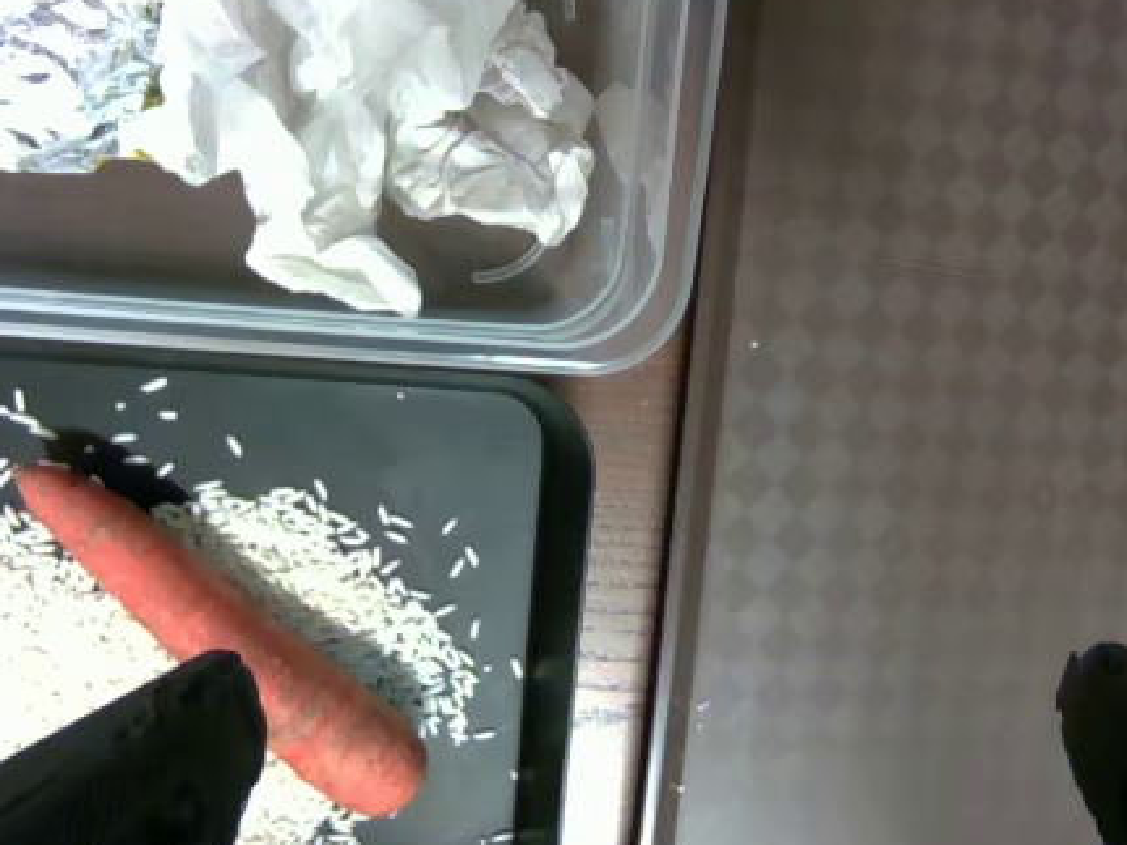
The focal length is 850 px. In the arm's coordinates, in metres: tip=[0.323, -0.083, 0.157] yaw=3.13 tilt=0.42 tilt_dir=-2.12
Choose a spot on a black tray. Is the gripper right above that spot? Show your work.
Black tray: at (448, 446)
Going straight down, the gripper lands at: (529, 453)
Offset right in the image: about -0.024 m
Offset up in the image: about 0.003 m
Image right, in the arm's axes = (cos(yaw), sin(yaw)) = (cos(3.13), sin(3.13)) = (-1.000, 0.012)
Image up, in the arm's axes = (-sin(yaw), cos(yaw)) = (-0.012, -1.000)
Move = offset right * image right + offset up * image up = -0.024 * (-1.000, 0.012) + 0.003 * (-0.012, -1.000) = (0.024, -0.003) m
New position = tip + move = (0.323, -0.083) + (0.024, -0.003) = (0.347, -0.086) m
Length of the move = sqrt(0.024^2 + (-0.003)^2) = 0.024 m
Lined up (within 0.02 m)? 0.024 >= 0.02, so no
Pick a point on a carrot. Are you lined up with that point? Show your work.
Carrot: at (343, 736)
Going straight down, the gripper lands at: (529, 453)
Offset right in the image: about -0.052 m
Offset up in the image: about -0.071 m
Image right, in the arm's axes = (cos(yaw), sin(yaw)) = (cos(3.13), sin(3.13)) = (-1.000, 0.012)
Image up, in the arm's axes = (-sin(yaw), cos(yaw)) = (-0.012, -1.000)
Move = offset right * image right + offset up * image up = -0.052 * (-1.000, 0.012) + (-0.071) * (-0.012, -1.000) = (0.053, 0.070) m
New position = tip + move = (0.323, -0.083) + (0.053, 0.070) = (0.376, -0.013) m
Length of the move = sqrt(0.053^2 + 0.070^2) = 0.088 m
Lined up (within 0.02 m)? 0.088 >= 0.02, so no
